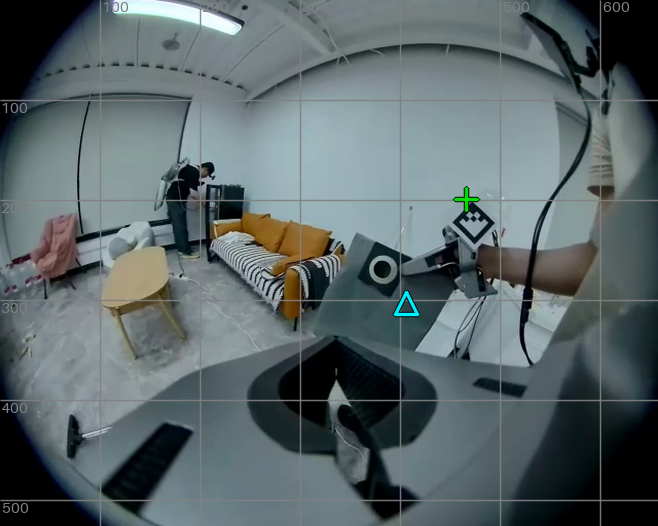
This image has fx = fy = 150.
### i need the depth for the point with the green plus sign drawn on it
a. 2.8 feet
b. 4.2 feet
a. 2.8 feet

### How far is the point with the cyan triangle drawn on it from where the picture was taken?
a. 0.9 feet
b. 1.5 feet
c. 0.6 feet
a. 0.9 feet

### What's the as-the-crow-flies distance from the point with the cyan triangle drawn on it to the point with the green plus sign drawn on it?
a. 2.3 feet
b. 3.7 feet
b. 3.7 feet

